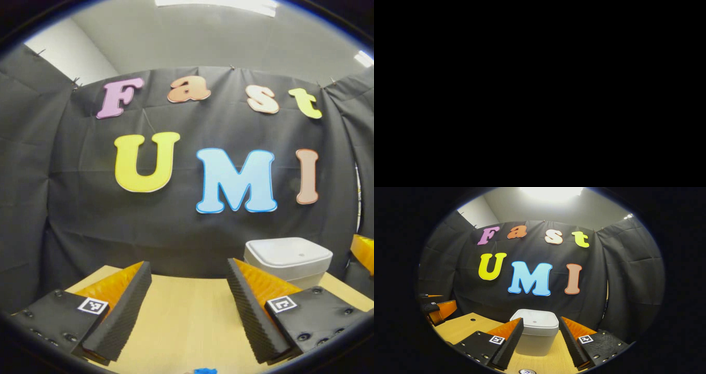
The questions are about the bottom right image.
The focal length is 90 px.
Relative to the camera, the spot at pixel (510, 272) sits at a depth of 665 mm.
Of the two, the garbage bin @ (534, 335) and the spot at pixel (514, 223), the farther is the spot at pixel (514, 223).
The nearer to the camera, of the spot at pixel (489, 281) and the spot at pixel (546, 322), is the spot at pixel (546, 322).
